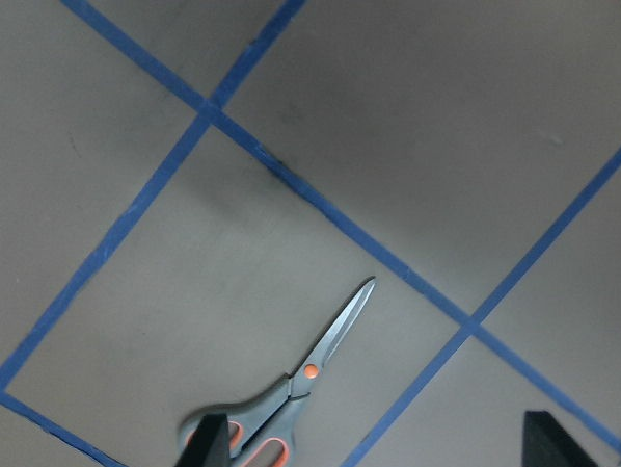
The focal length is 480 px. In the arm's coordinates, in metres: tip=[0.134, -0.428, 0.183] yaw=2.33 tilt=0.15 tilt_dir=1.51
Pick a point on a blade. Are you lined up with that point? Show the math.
Blade: at (322, 353)
Going straight down, the gripper lands at: (326, 278)
Error right in the image ≈ -0.003 m
Error up in the image ≈ -0.056 m
Image right, in the arm's axes = (cos(yaw), sin(yaw)) = (cos(2.33), sin(2.33)) = (-0.688, 0.725)
Image up, in the arm's axes = (-sin(yaw), cos(yaw)) = (-0.725, -0.688)
Move = error right × image right + error up × image up = -0.003 × (-0.688, 0.725) + (-0.056) × (-0.725, -0.688) = (0.043, 0.036) m
Target = tip + move = (0.134, -0.428) + (0.043, 0.036) = (0.177, -0.392) m
Length of the move = √(0.043² + 0.036²) = 0.056 m
Lined up (within 0.02 m)? 0.056 ≥ 0.02, so no
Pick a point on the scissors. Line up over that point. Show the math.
Scissors: at (264, 420)
Going straight down, the gripper lands at: (326, 278)
Error right in the image ≈ -0.048 m
Error up in the image ≈ -0.105 m
Image right, in the arm's axes = (cos(yaw), sin(yaw)) = (cos(2.33), sin(2.33)) = (-0.688, 0.725)
Image up, in the arm's axes = (-sin(yaw), cos(yaw)) = (-0.725, -0.688)
Move = error right × image right + error up × image up = -0.048 × (-0.688, 0.725) + (-0.105) × (-0.725, -0.688) = (0.109, 0.037) m
Target = tip + move = (0.134, -0.428) + (0.109, 0.037) = (0.243, -0.391) m
Length of the move = √(0.109² + 0.037²) = 0.115 m
Already lined up (within 0.02 m)? 0.115 ≥ 0.02, so no
